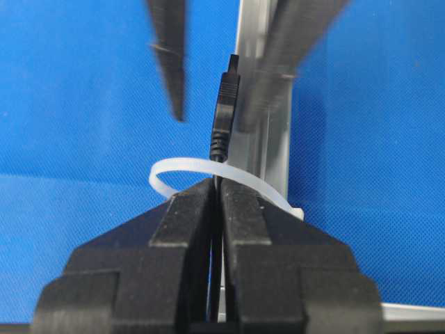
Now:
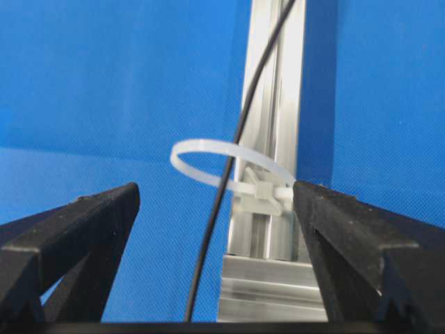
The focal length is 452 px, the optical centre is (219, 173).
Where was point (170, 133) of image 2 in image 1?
[151, 154]
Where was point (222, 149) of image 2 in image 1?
[201, 166]
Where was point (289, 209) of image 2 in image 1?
hidden
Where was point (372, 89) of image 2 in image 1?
[365, 107]
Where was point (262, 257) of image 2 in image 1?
hidden
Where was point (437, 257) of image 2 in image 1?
on the gripper
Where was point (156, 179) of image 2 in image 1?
[135, 204]
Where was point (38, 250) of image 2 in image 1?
on the gripper
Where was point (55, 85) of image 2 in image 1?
[30, 105]
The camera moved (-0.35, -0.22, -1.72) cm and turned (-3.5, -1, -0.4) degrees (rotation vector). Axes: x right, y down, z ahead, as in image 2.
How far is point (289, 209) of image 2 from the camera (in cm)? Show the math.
In image 1: hidden, so can't triangulate
Depth ≈ 20.7 cm
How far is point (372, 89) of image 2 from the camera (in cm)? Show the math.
In image 1: (365, 107)
Lens distortion: small
With the camera's turn undone = (365, 107) rotated by (3.5, 1, 0.4) degrees = (376, 79)
Disparity in y = 79 − 89 = -10 px
Pixels from centre = 79 − 173 = -94 px
Depth = (focal length × move down − pixels from centre × move ahead) / disparity = (452 × (-0.22) − (-94) × (-1.72)) / (-10) = (-99.44 − 161.68) / (-10) = -261.12 / (-10) = 26.1 cm
